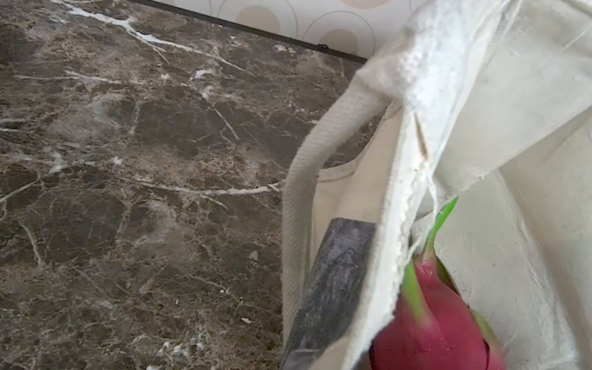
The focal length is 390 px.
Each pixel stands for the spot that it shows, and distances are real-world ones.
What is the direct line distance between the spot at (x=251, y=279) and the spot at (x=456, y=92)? 24.1 centimeters
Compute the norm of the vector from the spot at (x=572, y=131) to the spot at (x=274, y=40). 34.4 centimeters
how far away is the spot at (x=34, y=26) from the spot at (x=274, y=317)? 34.5 centimeters
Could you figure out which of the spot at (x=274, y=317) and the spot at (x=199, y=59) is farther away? The spot at (x=199, y=59)
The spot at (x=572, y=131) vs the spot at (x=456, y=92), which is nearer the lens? The spot at (x=456, y=92)
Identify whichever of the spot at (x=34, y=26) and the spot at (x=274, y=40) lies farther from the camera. The spot at (x=274, y=40)
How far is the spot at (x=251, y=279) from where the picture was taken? 31.4 centimeters
